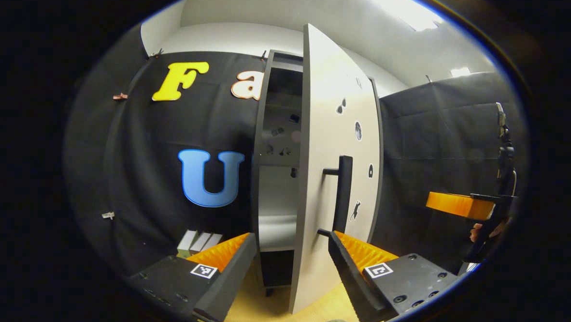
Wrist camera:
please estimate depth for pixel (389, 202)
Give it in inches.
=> 38.7 inches
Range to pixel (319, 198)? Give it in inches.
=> 7.8 inches
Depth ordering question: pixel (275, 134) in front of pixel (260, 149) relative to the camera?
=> no
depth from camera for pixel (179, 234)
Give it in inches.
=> 23.3 inches
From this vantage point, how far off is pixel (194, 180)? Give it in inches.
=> 25.7 inches
